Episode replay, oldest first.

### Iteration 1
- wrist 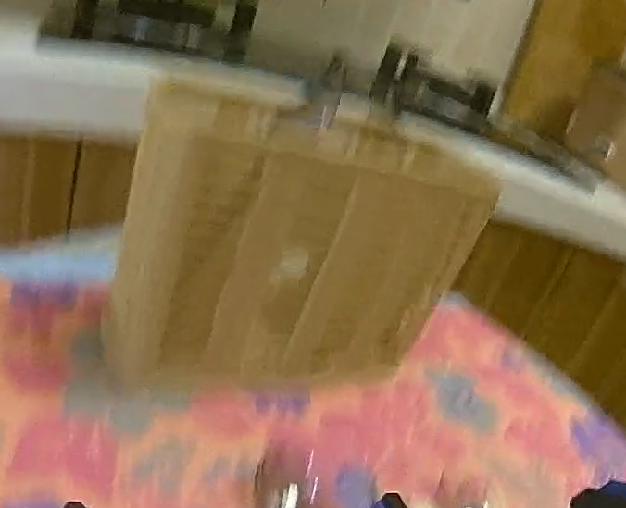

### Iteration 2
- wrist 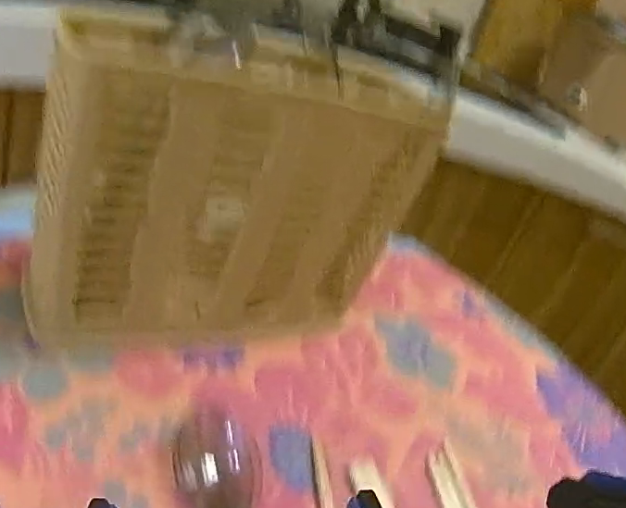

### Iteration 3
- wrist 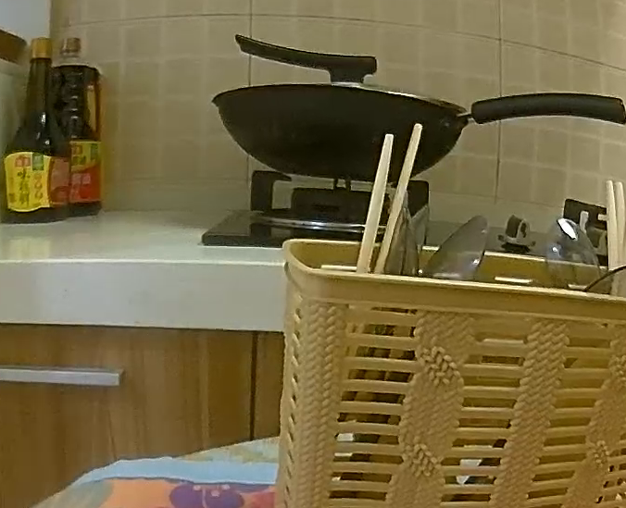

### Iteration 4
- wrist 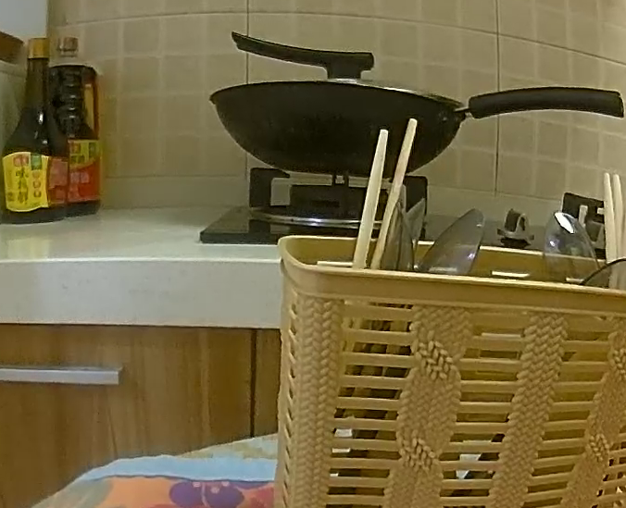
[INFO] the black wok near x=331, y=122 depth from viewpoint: 61.2 cm
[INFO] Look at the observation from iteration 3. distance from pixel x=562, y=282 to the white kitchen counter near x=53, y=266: 34.6 cm
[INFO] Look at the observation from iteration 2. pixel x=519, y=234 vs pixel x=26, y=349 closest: Pixel x=26, y=349
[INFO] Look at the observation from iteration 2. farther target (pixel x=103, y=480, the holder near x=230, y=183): The holder near x=230, y=183
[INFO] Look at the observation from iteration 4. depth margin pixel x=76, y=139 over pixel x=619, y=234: 54.0 cm
